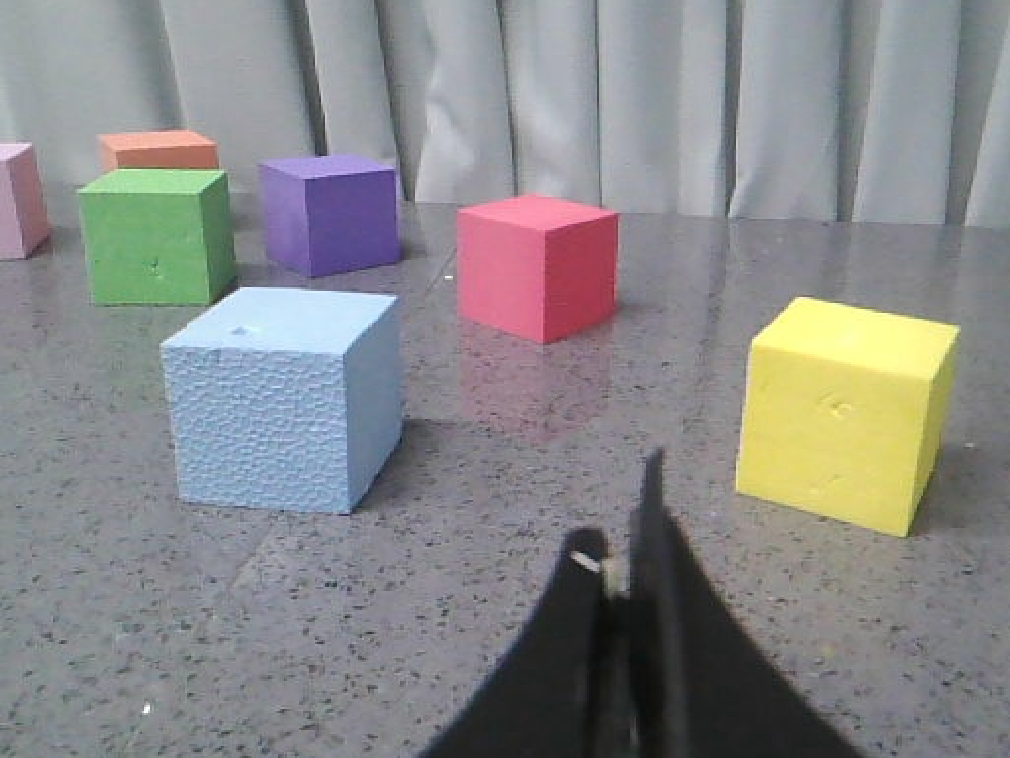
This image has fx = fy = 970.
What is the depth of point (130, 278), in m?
0.52
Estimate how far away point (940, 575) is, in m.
0.31
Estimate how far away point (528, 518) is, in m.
0.34
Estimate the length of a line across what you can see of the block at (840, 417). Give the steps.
Real size ~ 7.8 cm
Endpoints: (823, 514), (861, 310)
Size in the image = sqrt((861 - 823)**2 + (514 - 310)**2) = 208 px
